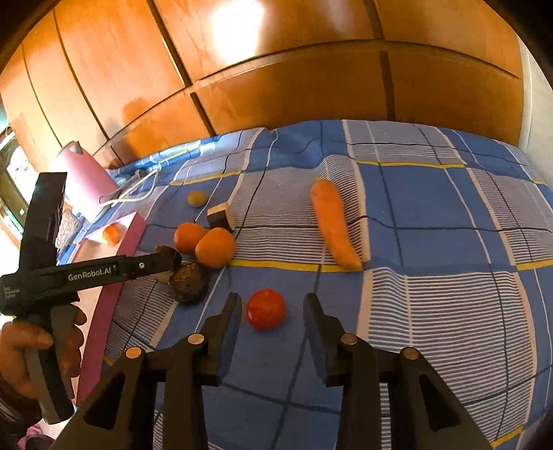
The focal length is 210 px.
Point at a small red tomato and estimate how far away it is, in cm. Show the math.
Location: (266, 308)
Opposite edges: (247, 319), (285, 300)
Size in the image = sqrt((285 - 247)**2 + (319 - 300)**2) = 42 px
True size ~ 3.0 cm
Depth = focal length * true size / size in the image = 210 * 3.0 / 42 = 15.0 cm
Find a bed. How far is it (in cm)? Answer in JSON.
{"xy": [432, 311], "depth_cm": 11.7}
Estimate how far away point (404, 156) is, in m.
0.233
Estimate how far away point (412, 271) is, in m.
0.145
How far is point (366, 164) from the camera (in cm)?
24.4
